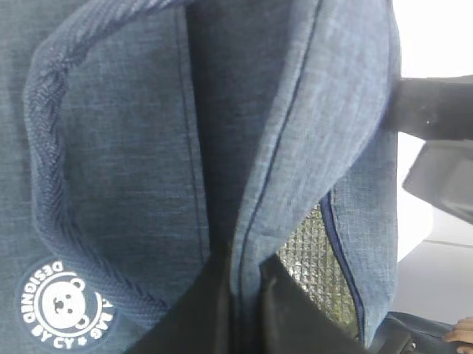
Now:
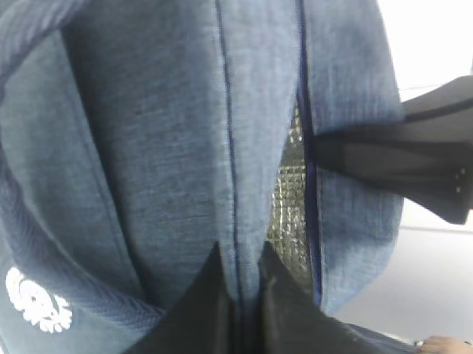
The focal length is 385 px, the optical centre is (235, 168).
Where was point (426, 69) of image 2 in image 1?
out of view
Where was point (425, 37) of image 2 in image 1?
out of view
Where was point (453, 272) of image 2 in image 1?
out of view
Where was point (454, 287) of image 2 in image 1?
out of view
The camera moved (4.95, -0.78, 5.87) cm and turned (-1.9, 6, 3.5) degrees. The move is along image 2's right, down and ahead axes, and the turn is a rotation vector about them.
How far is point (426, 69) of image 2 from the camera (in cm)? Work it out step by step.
Same point in image 1: out of view, so can't triangulate
Depth ~ 73.9 cm
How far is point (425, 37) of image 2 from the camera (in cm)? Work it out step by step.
Same point in image 1: out of view, so can't triangulate
Depth ~ 72.0 cm
